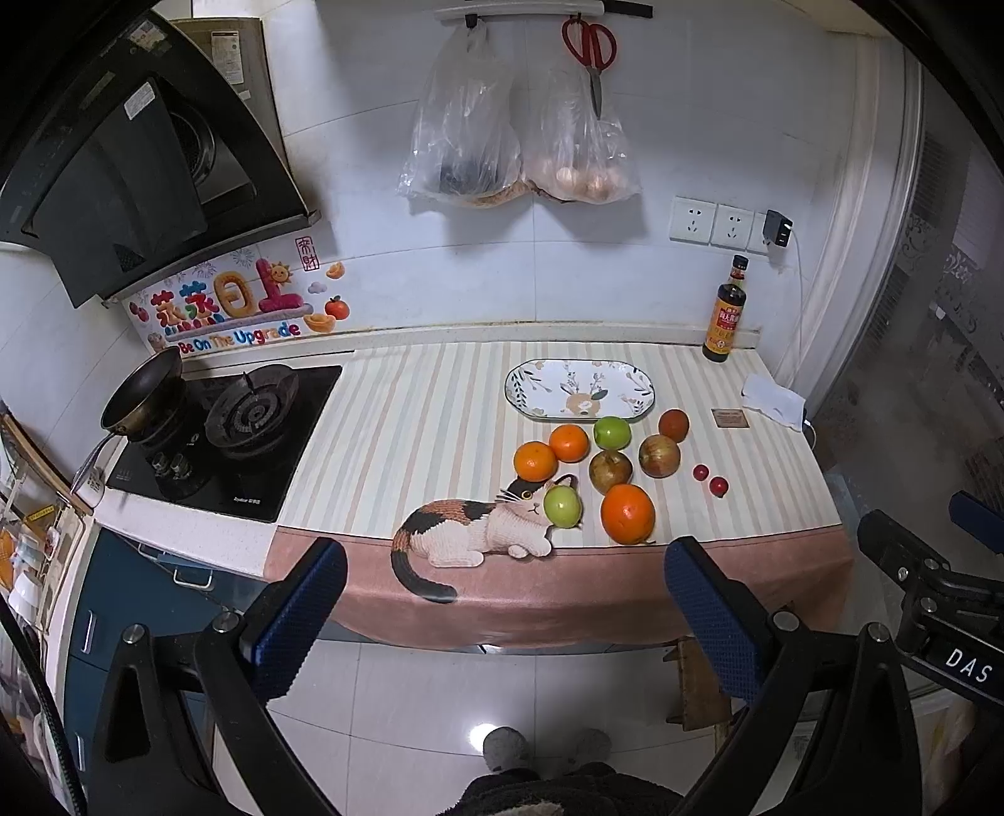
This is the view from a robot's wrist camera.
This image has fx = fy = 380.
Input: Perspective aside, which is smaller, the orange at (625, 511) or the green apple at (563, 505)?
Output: the green apple
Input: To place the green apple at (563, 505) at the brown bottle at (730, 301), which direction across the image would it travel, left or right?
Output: right
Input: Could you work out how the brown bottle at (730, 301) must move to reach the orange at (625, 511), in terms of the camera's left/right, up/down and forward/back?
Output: 28.7 cm left, 35.2 cm down, 16.7 cm back
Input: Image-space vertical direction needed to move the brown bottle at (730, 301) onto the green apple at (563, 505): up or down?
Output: down
